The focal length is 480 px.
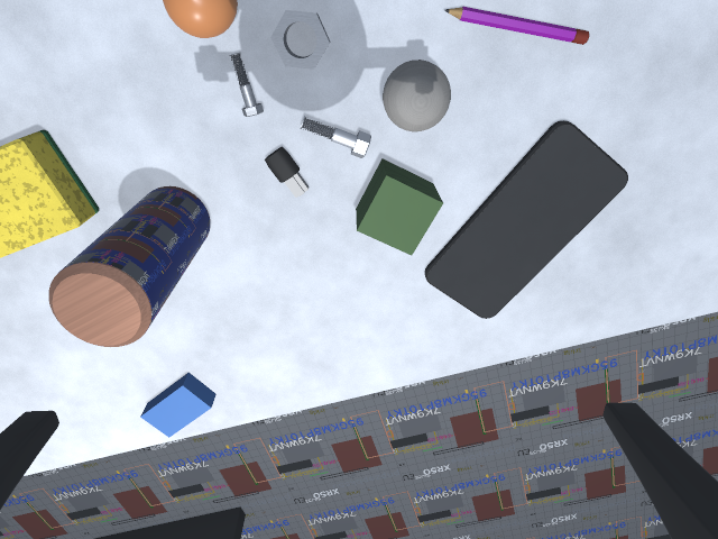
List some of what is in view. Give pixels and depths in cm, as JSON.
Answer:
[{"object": "can", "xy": [130, 268], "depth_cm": 25.4}, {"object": "pencil", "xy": [519, 25], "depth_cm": 30.9}, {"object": "plug", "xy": [286, 171], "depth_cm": 34.5}, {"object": "bolt", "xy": [340, 136], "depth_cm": 33.5}, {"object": "nut", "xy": [283, 42], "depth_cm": 30.3}, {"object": "ball", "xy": [416, 96], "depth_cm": 29.4}]

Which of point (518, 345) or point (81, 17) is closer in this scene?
point (81, 17)

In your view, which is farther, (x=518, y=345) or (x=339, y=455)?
(x=339, y=455)

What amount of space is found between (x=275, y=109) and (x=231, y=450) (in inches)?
56.28

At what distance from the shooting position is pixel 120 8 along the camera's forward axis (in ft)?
1.009

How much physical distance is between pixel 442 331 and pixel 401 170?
15.5cm

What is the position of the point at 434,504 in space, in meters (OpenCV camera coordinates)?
(0.264, 0.818, 1.680)

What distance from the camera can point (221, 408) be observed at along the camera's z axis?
464 millimetres

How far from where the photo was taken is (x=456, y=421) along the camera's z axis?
1.501 m

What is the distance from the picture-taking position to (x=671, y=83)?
33.5 cm

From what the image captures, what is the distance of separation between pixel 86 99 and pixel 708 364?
65.87 inches

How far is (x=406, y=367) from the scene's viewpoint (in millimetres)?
446

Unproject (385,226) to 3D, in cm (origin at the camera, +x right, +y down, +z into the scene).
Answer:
(1.8, -3.0, 33.3)

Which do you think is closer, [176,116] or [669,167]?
[176,116]

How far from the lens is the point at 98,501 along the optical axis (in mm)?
1638

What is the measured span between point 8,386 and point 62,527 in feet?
5.402

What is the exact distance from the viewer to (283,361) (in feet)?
1.441

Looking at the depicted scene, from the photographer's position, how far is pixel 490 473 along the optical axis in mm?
1612
